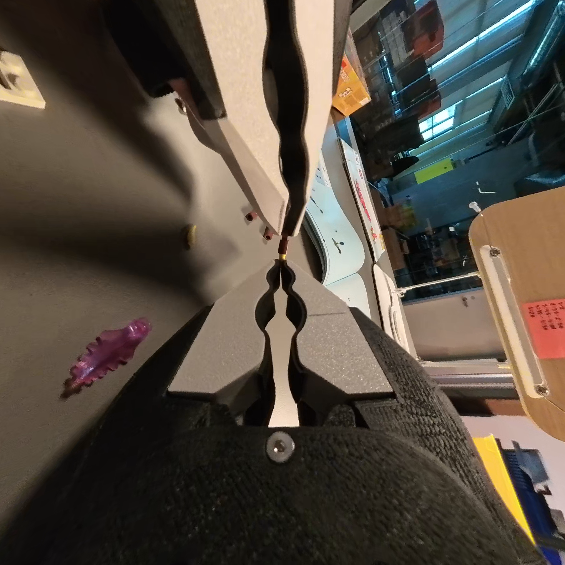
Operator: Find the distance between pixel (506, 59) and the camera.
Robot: The camera is separated from pixel (506, 59) by 13.9 ft.
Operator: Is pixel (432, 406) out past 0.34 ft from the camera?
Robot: no
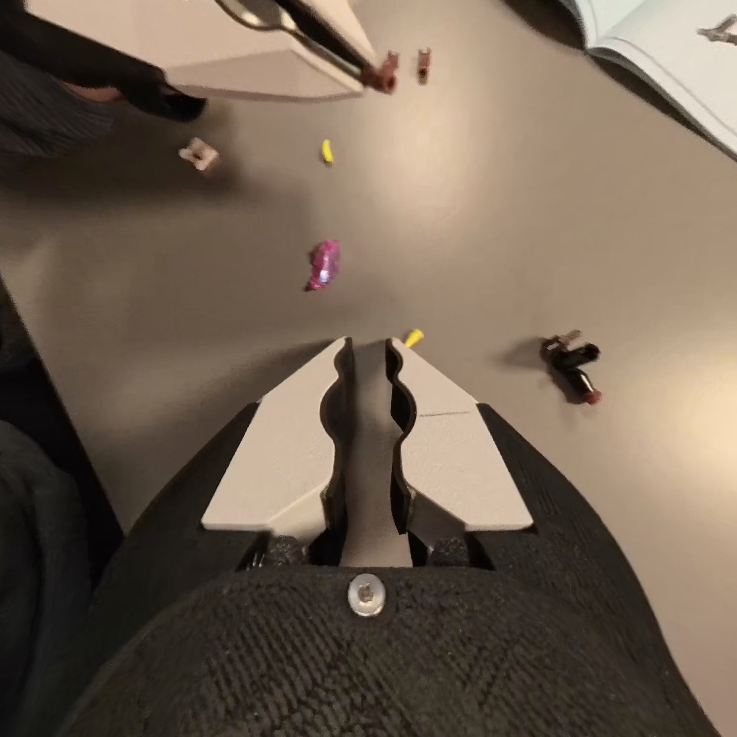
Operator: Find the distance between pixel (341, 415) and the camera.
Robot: The camera is separated from pixel (341, 415) by 0.5 ft.
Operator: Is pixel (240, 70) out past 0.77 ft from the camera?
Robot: no
